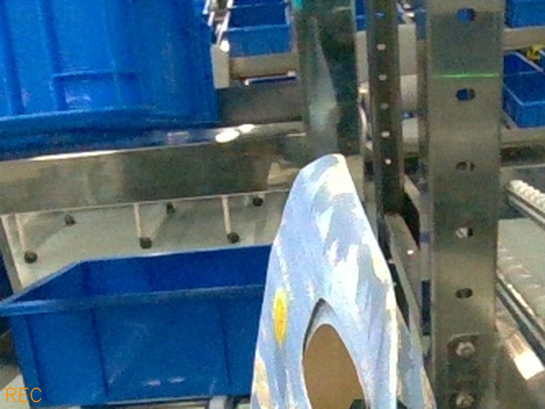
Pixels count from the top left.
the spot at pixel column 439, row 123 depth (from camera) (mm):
436
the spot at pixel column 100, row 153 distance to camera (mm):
408
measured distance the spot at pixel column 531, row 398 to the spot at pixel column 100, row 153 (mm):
321
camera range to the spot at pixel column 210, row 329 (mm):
945
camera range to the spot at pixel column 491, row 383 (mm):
502
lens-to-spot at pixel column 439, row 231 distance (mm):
463
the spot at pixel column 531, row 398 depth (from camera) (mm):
422
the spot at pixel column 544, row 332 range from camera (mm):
595
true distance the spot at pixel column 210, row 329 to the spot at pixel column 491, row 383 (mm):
518
